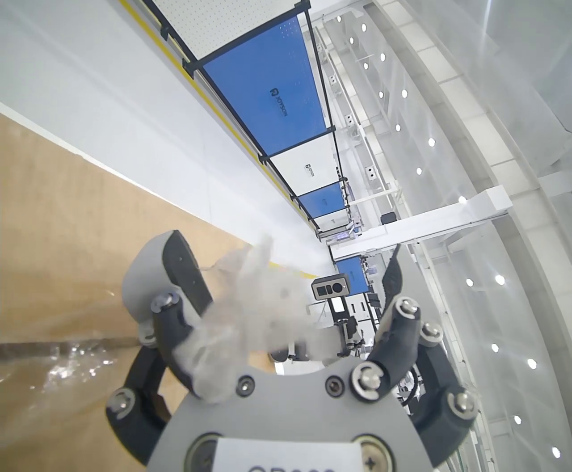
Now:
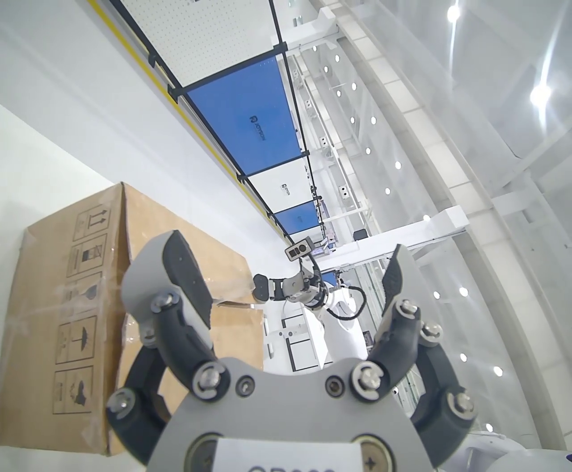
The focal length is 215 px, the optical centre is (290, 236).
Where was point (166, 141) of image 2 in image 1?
[181, 119]
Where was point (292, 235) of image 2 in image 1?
[316, 219]
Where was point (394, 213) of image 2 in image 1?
[426, 195]
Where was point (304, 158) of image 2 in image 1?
[330, 134]
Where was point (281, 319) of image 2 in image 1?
[305, 306]
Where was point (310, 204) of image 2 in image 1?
[335, 185]
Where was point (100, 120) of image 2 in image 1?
[109, 95]
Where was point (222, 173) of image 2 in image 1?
[243, 154]
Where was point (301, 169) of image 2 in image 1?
[326, 148]
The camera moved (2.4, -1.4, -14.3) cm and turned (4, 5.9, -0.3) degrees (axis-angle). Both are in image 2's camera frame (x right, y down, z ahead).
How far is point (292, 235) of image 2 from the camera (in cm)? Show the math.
In image 1: (316, 219)
Lens distortion: small
Without the rotation = (316, 219) rotated by (-4, -5.9, 0.3) degrees = (294, 234)
Disparity in x = 294 - 292 = 2 px, too small to triangulate
Estimated depth ≈ 526.6 cm
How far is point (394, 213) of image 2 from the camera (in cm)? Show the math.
In image 1: (426, 195)
Lens distortion: small
Without the rotation = (426, 195) rotated by (-4, -5.9, 0.3) degrees = (396, 213)
Disparity in x = 396 - 394 = 2 px, too small to triangulate
Estimated depth ≈ 622.7 cm
